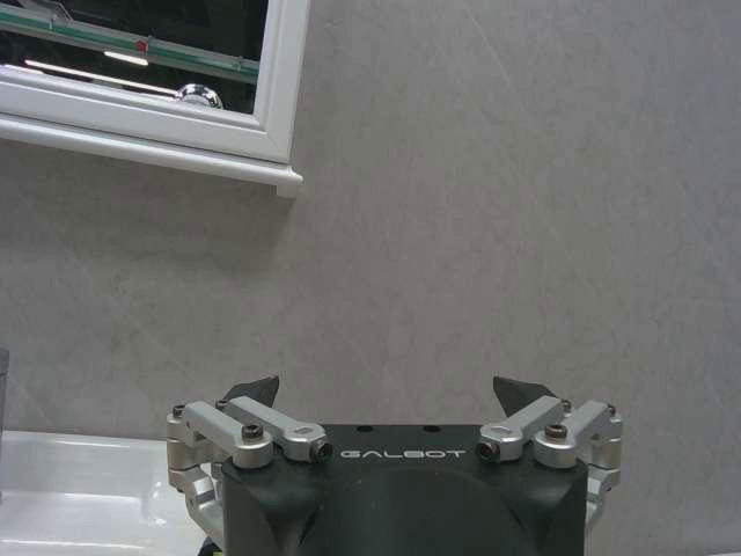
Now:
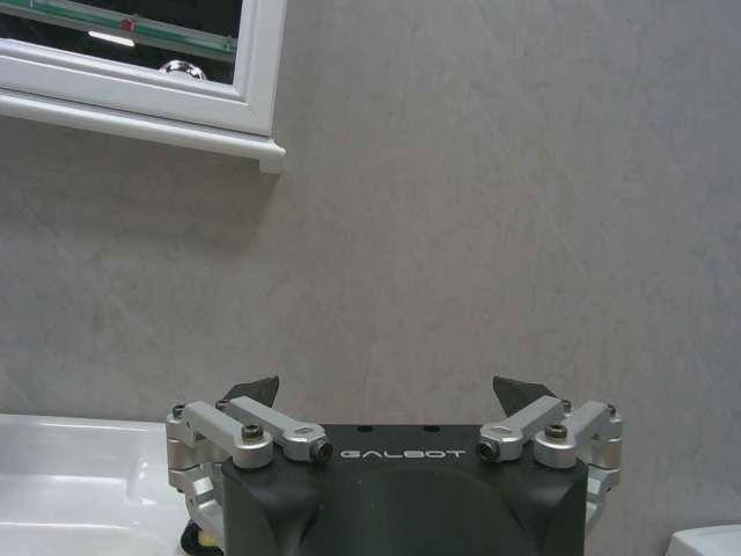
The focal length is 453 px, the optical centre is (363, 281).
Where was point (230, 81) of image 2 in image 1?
[250, 110]
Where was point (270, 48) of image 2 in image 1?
[289, 79]
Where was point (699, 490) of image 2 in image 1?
[712, 515]
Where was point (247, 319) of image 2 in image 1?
[261, 339]
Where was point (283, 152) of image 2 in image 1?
[300, 179]
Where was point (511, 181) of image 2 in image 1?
[521, 205]
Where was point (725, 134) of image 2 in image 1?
[732, 160]
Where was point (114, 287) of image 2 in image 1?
[132, 308]
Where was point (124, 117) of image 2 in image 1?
[149, 146]
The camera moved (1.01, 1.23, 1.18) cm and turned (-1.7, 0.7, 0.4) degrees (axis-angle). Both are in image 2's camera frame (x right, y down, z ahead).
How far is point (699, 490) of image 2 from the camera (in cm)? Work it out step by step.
Same point in image 1: (712, 515)
Lens distortion: small
Without the rotation = (712, 515) rotated by (1.7, -0.7, -0.4) degrees = (700, 494)
Parallax in y = 494 - 490 = 4 px, too small to triangulate
Depth by eye: about 75.8 cm
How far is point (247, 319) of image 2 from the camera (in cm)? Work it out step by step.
Same point in image 1: (261, 339)
Lens distortion: small
Without the rotation = (261, 339) rotated by (1.7, -0.7, -0.4) degrees = (256, 326)
Parallax in x = 256 - 247 = 9 px, too small to triangulate
Depth by eye: about 62.6 cm
